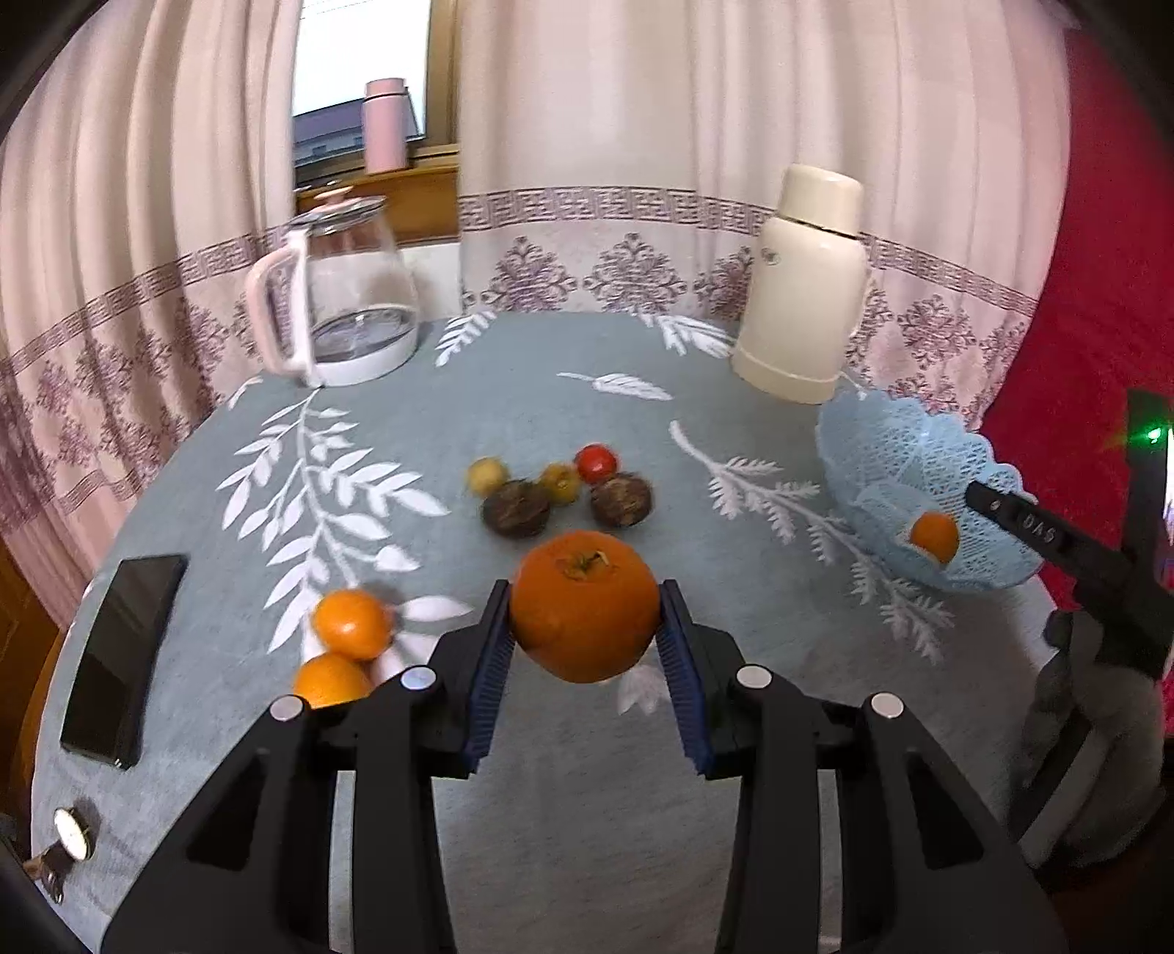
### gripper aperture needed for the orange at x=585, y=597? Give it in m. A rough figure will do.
0.04 m

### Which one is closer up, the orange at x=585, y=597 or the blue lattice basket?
the orange

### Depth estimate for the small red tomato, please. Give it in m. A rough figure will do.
0.30 m

